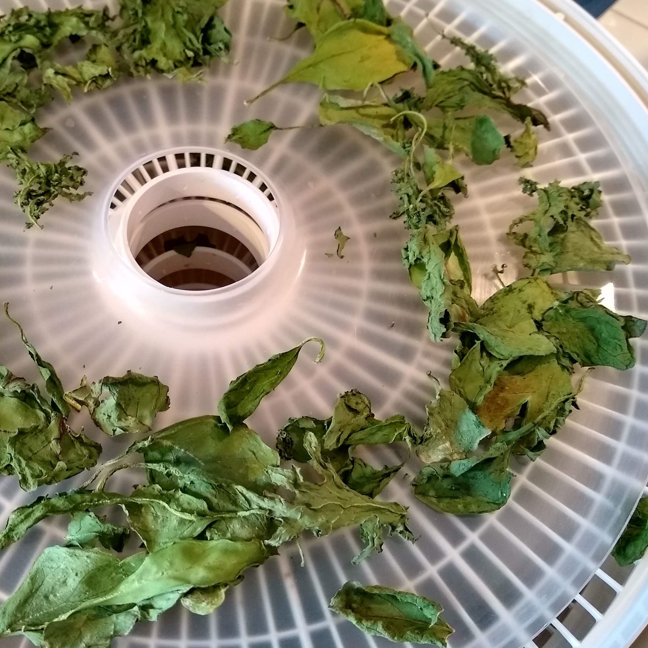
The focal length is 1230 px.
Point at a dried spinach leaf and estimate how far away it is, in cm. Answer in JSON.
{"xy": [392, 614], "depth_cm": 39.5}
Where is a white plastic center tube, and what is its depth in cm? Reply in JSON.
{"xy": [195, 211], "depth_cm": 47.0}
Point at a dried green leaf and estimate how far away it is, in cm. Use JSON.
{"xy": [105, 599], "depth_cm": 37.9}
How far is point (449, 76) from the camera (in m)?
0.455
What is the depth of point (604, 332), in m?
0.420
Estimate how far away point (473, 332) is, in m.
0.412
